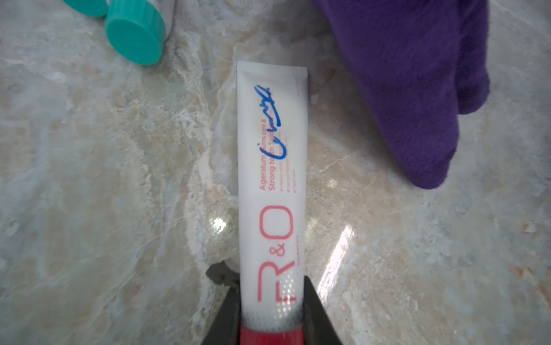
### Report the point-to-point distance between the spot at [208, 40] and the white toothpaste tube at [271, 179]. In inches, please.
3.9 in.

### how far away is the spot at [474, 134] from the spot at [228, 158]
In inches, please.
6.7 in.

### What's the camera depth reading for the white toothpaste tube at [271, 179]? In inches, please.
3.3 in.

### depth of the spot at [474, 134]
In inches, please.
5.4 in.

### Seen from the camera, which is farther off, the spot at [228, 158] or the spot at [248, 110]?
The spot at [228, 158].

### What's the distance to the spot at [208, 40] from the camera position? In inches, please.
4.8 in.

